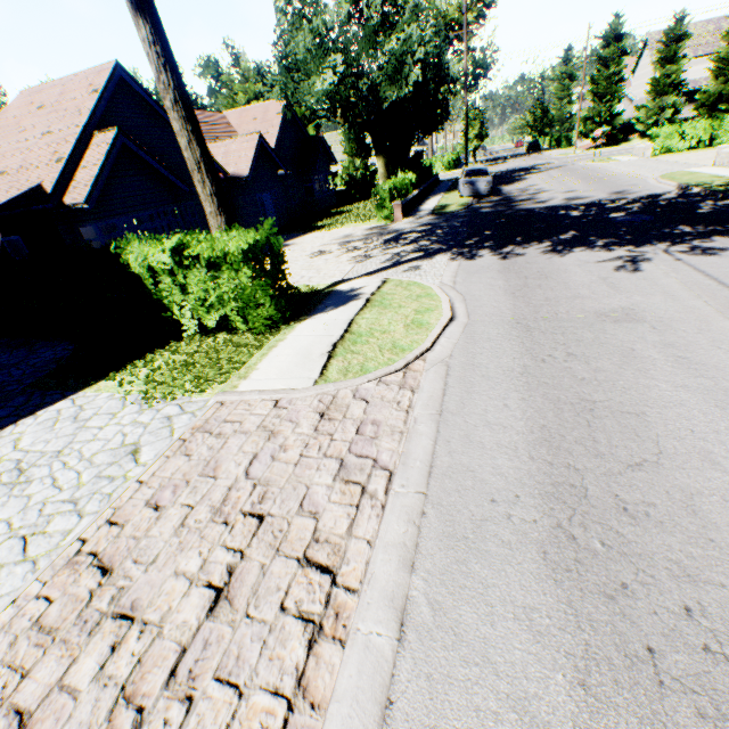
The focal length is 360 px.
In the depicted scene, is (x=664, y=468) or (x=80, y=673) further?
(x=664, y=468)

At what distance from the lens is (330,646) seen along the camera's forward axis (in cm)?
269

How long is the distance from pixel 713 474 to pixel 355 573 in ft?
11.5

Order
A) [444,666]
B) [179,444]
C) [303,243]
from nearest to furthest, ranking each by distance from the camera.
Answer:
[444,666] < [179,444] < [303,243]

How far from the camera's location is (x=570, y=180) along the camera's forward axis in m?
23.2

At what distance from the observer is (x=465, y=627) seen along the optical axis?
8.75 ft

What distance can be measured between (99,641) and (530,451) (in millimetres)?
4318

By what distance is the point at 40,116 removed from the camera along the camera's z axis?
569 inches

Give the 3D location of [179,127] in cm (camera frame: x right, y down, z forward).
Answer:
(-369, -473, 727)

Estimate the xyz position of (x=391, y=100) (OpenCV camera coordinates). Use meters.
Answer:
(1.60, -15.77, 21.80)

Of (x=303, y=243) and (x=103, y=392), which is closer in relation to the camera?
(x=103, y=392)

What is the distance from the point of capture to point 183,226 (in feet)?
54.5

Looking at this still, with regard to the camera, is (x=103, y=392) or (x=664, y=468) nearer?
(x=664, y=468)

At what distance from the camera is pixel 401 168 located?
3319 centimetres

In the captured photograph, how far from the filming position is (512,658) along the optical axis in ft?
8.09

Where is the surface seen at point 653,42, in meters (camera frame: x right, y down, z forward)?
(40.87, -45.55, 51.59)

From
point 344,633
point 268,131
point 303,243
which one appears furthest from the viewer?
point 268,131

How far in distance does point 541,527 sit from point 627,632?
0.87 metres

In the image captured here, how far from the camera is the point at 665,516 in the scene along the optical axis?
3178 millimetres

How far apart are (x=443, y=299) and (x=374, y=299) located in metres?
1.71

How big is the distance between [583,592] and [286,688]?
7.42 ft

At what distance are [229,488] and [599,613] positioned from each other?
143 inches

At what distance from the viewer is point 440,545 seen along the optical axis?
3.24 metres
